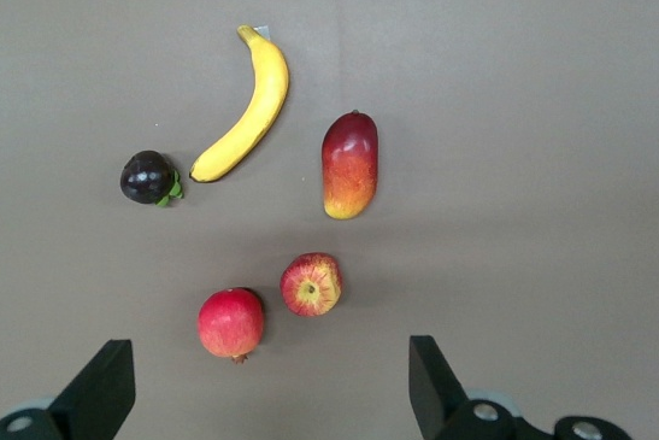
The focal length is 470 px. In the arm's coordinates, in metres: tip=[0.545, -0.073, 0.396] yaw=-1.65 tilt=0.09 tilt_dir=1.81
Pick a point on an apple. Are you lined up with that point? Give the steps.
Apple: pixel (312, 280)
Going straight down, the gripper lands at: (324, 188)
Offset right in the picture ≈ -0.013 m
Offset up in the picture ≈ -0.098 m
Picture right, in the arm's axes = (cos(yaw), sin(yaw)) = (cos(-1.65), sin(-1.65)) = (-0.079, -0.997)
Picture up, in the arm's axes = (-sin(yaw), cos(yaw)) = (0.997, -0.079)
Move = offset right × picture right + offset up × picture up = -0.013 × (-0.079, -0.997) + (-0.098) × (0.997, -0.079) = (-0.097, 0.021) m
Target = tip + move = (0.545, -0.073) + (-0.097, 0.021) = (0.448, -0.052) m
Length of the move = √((-0.097)² + 0.021²) = 0.099 m
Lined up (within 0.02 m)? 0.099 ≥ 0.02, so no
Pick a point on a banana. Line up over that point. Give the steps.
Banana: pixel (236, 142)
Going straight down, the gripper lands at: (324, 188)
Offset right in the picture ≈ -0.099 m
Offset up in the picture ≈ 0.052 m
Picture right, in the arm's axes = (cos(yaw), sin(yaw)) = (cos(-1.65), sin(-1.65)) = (-0.079, -0.997)
Picture up, in the arm's axes = (-sin(yaw), cos(yaw)) = (0.997, -0.079)
Move = offset right × picture right + offset up × picture up = -0.099 × (-0.079, -0.997) + 0.052 × (0.997, -0.079) = (0.060, 0.095) m
Target = tip + move = (0.545, -0.073) + (0.060, 0.095) = (0.605, 0.022) m
Length of the move = √(0.060² + 0.095²) = 0.112 m
Lined up before the move (within 0.02 m)? 0.112 ≥ 0.02, so no
